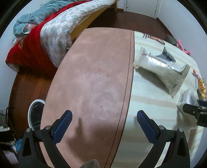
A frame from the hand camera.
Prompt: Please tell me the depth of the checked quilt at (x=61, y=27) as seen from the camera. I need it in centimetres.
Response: approx. 24 cm

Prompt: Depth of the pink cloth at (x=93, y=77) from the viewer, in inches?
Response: approx. 7 in

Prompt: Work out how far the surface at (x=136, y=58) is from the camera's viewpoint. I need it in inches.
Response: approx. 7 in

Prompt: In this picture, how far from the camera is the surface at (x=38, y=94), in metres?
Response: approx. 0.65 m

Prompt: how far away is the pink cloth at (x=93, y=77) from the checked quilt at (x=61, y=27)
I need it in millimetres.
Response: approx. 316 mm

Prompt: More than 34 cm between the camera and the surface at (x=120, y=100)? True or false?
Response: false

